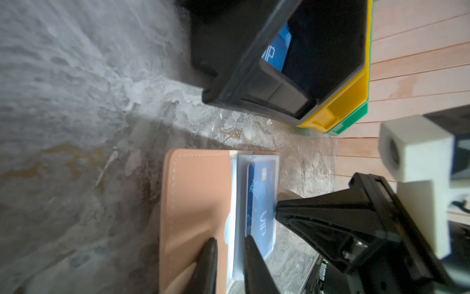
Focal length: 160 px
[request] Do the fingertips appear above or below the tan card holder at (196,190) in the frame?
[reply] below
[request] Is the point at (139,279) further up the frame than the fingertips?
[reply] no
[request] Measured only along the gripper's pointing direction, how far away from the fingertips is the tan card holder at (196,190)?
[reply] about 0.6 cm
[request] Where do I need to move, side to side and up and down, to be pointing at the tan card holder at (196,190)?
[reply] left: 1.6 cm / up: 3.3 cm
